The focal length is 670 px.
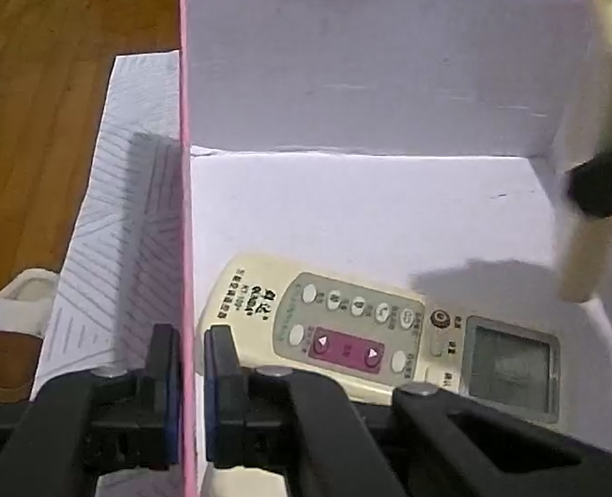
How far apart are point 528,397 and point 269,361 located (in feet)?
0.317

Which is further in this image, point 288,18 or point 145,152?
point 145,152

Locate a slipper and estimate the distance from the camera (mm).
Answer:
(21, 321), 1016 mm

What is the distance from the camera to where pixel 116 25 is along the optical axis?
1749 mm

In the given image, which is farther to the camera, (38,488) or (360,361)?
(360,361)

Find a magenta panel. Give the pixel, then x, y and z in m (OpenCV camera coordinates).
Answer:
[348,351], at (0.015, 0.036, 0.235)

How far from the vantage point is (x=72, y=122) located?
1.445 meters

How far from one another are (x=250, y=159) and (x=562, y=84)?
165 millimetres

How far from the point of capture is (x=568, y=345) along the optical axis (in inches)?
10.66

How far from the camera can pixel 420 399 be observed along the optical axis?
0.306ft

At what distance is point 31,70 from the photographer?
5.137 ft

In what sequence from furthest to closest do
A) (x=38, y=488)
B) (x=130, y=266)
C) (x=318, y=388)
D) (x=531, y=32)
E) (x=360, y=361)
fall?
1. (x=531, y=32)
2. (x=130, y=266)
3. (x=360, y=361)
4. (x=318, y=388)
5. (x=38, y=488)

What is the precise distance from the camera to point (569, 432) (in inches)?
9.52

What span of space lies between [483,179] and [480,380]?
134mm

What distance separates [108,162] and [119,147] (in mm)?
12

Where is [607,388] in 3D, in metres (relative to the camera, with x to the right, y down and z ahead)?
(0.129, 0.060, 0.258)

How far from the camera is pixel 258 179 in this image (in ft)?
1.029

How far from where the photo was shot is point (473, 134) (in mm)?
336

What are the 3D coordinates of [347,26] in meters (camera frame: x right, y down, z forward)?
(0.020, -0.096, 0.281)
